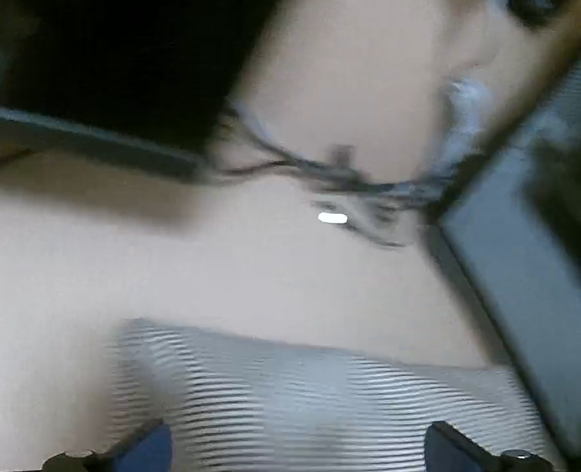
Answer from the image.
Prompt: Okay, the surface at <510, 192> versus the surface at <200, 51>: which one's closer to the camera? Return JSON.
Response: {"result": "surface at <200, 51>"}

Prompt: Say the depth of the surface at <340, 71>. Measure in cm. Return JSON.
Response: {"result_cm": 50.2}

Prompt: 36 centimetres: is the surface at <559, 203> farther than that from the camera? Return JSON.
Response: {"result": true}

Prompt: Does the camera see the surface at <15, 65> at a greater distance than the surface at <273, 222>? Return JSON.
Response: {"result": false}

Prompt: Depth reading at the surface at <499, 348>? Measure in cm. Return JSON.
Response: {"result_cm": 51.5}

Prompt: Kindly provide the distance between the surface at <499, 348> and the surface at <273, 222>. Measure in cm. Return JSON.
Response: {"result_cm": 29.6}

